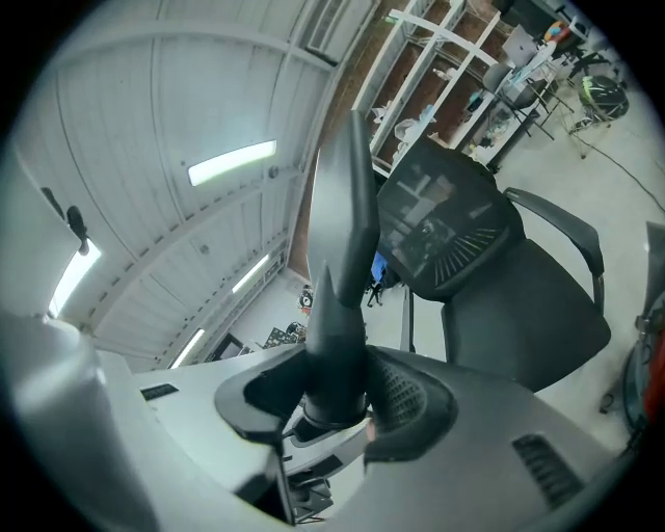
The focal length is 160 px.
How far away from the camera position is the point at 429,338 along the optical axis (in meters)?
1.29

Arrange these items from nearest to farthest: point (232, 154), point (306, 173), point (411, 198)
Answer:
point (411, 198) < point (232, 154) < point (306, 173)

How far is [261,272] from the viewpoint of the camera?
489.6cm

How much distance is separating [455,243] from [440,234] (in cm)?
7.0

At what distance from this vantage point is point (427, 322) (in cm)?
143.0

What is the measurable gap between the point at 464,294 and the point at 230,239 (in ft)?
11.78

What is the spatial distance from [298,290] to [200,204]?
14.763 feet

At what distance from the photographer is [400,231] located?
63.2cm

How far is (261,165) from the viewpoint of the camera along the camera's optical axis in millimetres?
2330

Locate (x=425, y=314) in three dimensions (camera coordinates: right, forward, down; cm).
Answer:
(96.5, 154.4, 48.2)

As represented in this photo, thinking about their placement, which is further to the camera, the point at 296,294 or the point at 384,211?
the point at 296,294

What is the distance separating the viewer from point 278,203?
363.7cm

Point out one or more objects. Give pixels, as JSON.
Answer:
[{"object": "nozzle", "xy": [340, 312]}]

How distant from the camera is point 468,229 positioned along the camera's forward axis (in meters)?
0.46

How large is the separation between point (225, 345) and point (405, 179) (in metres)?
6.04

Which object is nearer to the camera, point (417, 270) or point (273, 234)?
point (417, 270)

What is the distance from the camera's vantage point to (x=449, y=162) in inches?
15.92

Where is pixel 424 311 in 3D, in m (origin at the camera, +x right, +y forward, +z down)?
(0.972, 1.580, 0.456)
